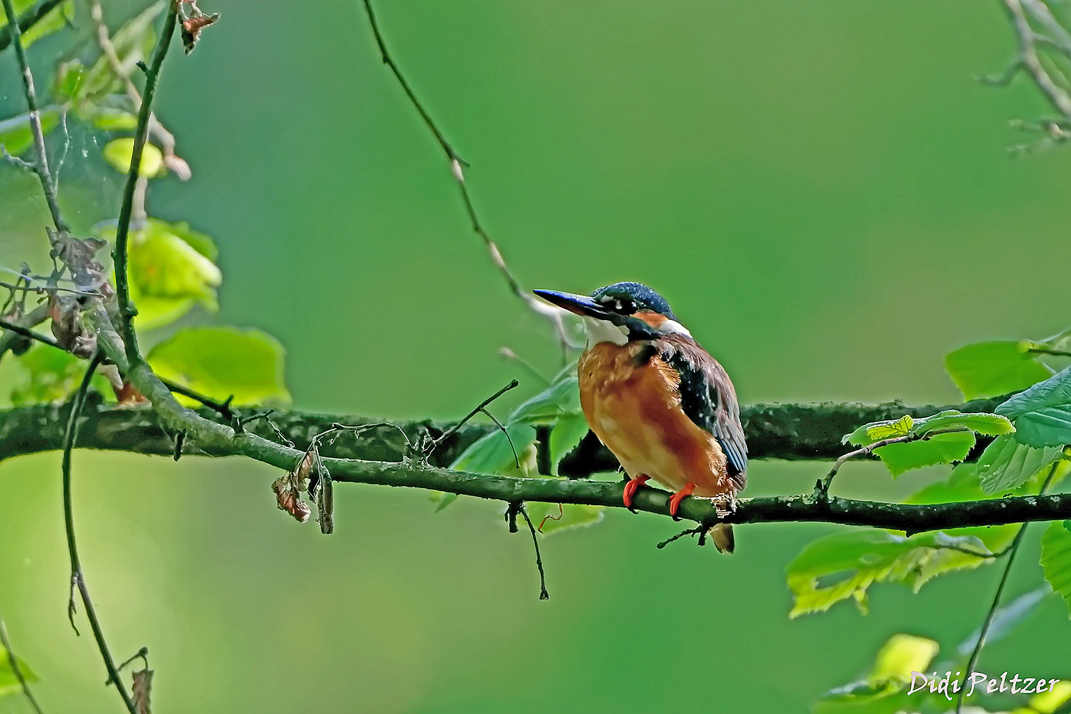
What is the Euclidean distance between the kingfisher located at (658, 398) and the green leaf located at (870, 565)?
0.106 m
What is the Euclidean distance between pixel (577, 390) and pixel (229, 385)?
0.146 m
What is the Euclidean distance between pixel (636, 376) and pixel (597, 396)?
0.018 m
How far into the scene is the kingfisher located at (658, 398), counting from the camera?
0.623 m
